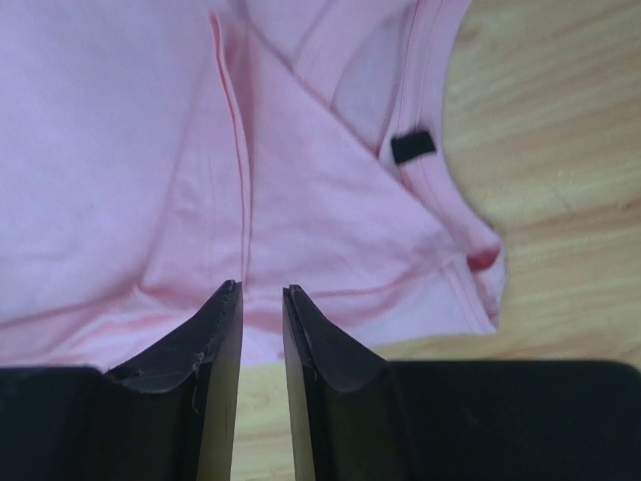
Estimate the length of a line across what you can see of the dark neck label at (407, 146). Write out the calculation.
True span: about 2.0 cm
Opposite edges: (392, 152), (431, 138)
Span in pixels = sqrt((431 - 392)^2 + (152 - 138)^2) = 41 px
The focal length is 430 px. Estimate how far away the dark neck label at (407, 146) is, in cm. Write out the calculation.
Distance from the camera = focal length * true span / span in pixels = 430 * 2.0 / 41 = 21.0 cm
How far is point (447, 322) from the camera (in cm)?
27.6
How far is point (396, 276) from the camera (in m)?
0.264
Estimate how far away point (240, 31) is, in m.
0.206
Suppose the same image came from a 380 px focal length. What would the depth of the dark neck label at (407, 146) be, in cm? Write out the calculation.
Distance from the camera = focal length * true span / span in pixels = 380 * 2.0 / 41 = 18.5 cm
